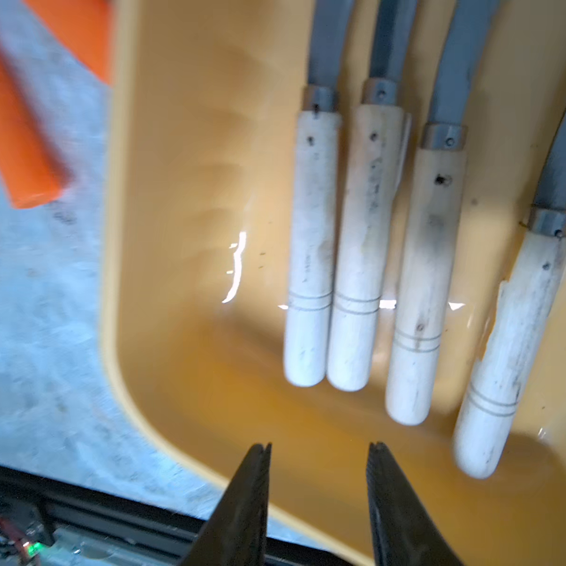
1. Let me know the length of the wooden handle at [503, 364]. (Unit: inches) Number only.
4.9
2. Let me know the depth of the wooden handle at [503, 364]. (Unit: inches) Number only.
5.9
